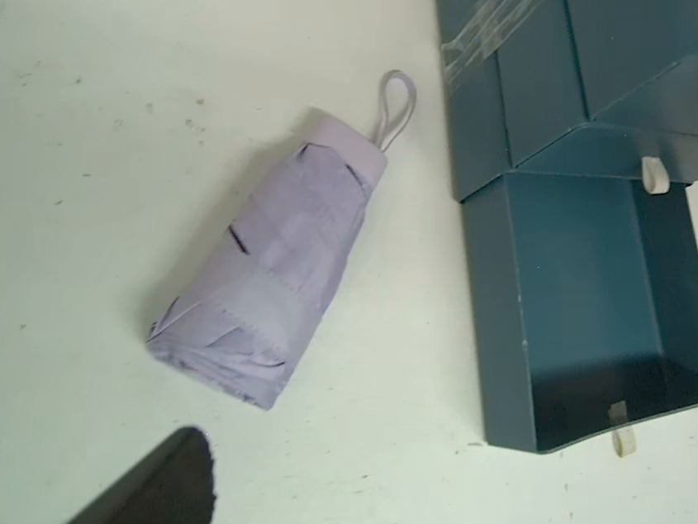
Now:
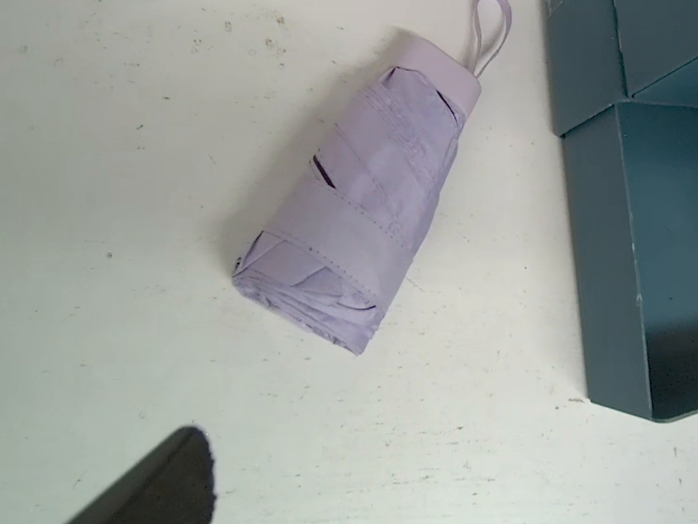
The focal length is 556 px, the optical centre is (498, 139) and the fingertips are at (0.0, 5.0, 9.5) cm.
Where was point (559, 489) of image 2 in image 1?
out of view
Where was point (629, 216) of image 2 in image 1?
[515, 271]
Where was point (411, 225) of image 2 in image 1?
[320, 286]
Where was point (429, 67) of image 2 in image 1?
[339, 143]
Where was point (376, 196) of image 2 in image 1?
[288, 261]
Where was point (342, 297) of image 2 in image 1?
[253, 355]
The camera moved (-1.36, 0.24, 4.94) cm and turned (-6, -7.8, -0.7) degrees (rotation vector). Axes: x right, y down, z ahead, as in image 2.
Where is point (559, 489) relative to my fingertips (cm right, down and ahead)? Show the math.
Same point in image 1: out of view, so can't triangulate
Depth ≈ 31.9 cm
Right of the camera ≈ 3.5 cm
Down from the camera ≈ 18.8 cm
Offset = (right, down, depth) - fingertips = (3.5, 18.8, 31.9) - (0.0, 5.0, 9.5) = (3.5, 13.8, 22.4) cm
Between the fingers? no
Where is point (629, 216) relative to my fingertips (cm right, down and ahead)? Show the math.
Same point in image 1: (515, 271)
Lens distortion: small
Corrected for the turn = (515, 271) rotated by (6, 7.8, 0.7) degrees = (589, 213)
Disparity in x = 589 - 629 = -40 px
Pixels from centre = 589 - 498 = 91 px
Depth = (focal length * move right - pixels from centre * move ahead) / disparity = (556 * (-1.36) - 91 * 4.94) / (-40) = (-756.16 - 449.54) / (-40) = -1205.7 / (-40) = 30.1 cm
Right of the camera ≈ 7.1 cm
Down from the camera ≈ 3.9 cm
Offset = (right, down, depth) - fingertips = (7.1, 3.9, 30.1) - (0.0, 5.0, 9.5) = (7.1, -1.1, 20.6) cm
Between the fingers? no
